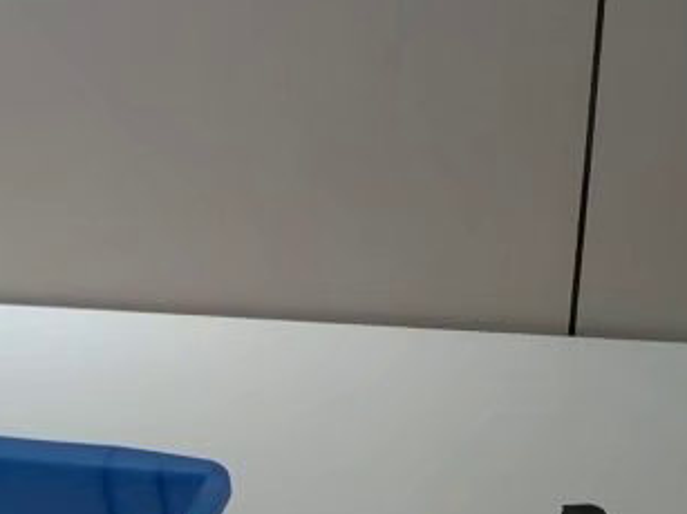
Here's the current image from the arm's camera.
whether the point at (x=654, y=479) is farther from the viewer than the point at (x=74, y=217)
(Y/N) N
How far is the point at (x=475, y=356) from me, looking through this camera? About 557 millimetres.
Can you tell how far the point at (x=397, y=106) is from the camera? Close to 545 millimetres.
I'd like the distance from the camera to the point at (x=647, y=242). The camera is 550 millimetres from the point at (x=647, y=242).
If I'm looking through this camera, how far away is the point at (x=341, y=191)? It's about 574 millimetres away.
What's the depth to the point at (x=184, y=215)? Roughly 601 millimetres from the viewpoint.
